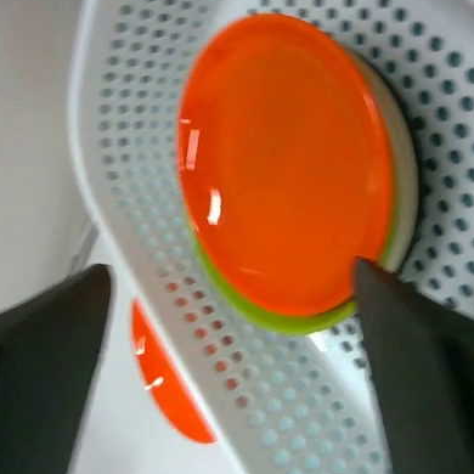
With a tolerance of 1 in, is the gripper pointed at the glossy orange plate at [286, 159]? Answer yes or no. No
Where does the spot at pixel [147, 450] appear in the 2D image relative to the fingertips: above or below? Below
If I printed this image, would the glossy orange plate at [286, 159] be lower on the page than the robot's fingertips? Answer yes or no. No
